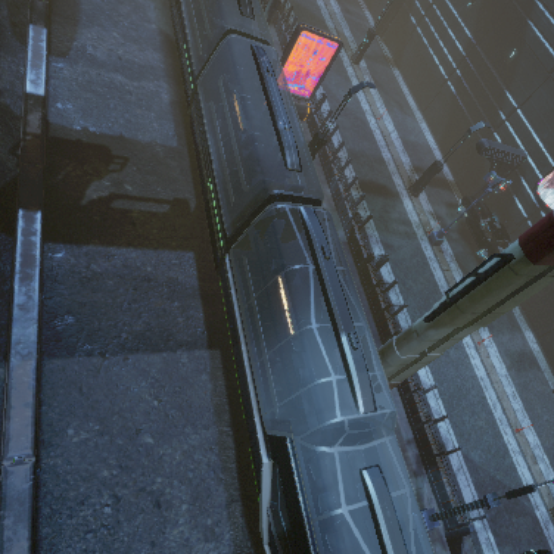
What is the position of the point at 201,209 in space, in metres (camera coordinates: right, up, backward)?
(-3.05, 2.91, -20.95)

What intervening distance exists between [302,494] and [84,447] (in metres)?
6.72

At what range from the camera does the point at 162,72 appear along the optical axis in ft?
81.5

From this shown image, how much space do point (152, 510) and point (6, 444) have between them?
4.15 metres

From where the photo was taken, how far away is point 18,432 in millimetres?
13516

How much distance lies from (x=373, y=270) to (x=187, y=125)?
11376mm

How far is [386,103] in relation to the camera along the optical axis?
31.2 metres

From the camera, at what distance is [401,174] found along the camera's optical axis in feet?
89.0

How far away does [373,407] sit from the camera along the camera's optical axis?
1141cm

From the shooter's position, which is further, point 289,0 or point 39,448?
point 289,0

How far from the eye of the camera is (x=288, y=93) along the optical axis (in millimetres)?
24181

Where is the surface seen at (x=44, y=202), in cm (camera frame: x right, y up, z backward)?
(-798, 268, -1827)

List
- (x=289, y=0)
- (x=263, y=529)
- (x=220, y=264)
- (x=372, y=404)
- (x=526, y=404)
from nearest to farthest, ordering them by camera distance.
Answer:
(x=372, y=404) < (x=263, y=529) < (x=220, y=264) < (x=526, y=404) < (x=289, y=0)

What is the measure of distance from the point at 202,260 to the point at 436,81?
22.3 meters

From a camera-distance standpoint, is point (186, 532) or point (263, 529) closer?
point (263, 529)

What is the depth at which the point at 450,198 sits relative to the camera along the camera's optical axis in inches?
1106

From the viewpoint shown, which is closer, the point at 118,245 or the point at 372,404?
the point at 372,404

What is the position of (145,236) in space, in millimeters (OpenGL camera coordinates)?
(-4839, 1589, -19119)

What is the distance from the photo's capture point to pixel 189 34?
21.8 m

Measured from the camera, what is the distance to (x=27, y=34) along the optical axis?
72.6ft

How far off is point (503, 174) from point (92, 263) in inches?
847

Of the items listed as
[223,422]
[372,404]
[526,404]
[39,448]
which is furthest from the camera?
[526,404]

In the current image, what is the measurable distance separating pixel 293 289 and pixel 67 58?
52.6 ft
